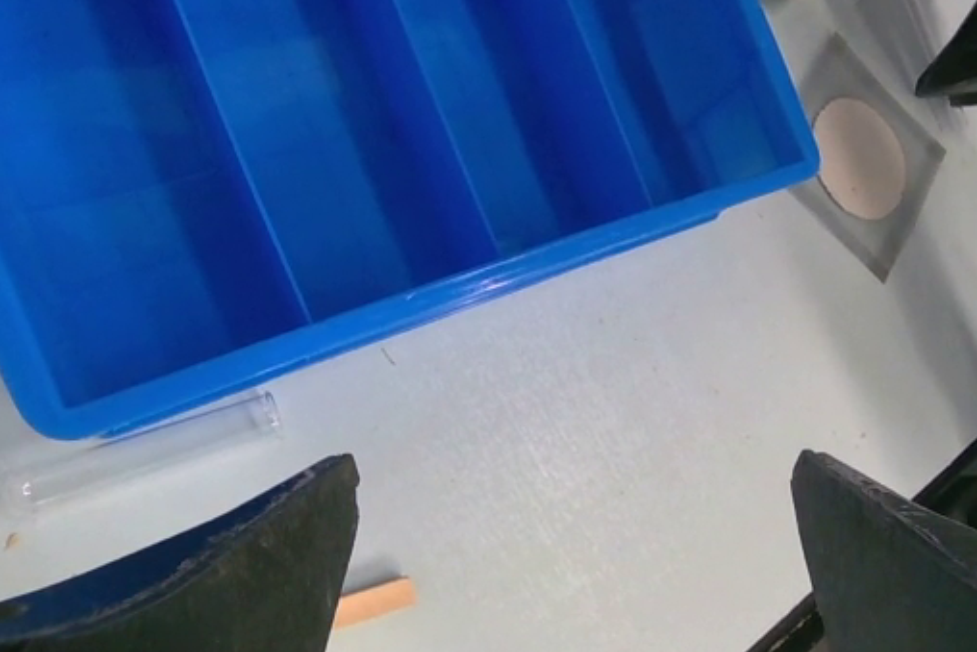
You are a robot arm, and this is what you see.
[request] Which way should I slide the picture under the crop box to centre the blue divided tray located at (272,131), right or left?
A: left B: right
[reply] B
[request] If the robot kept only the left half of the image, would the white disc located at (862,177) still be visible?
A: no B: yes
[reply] A
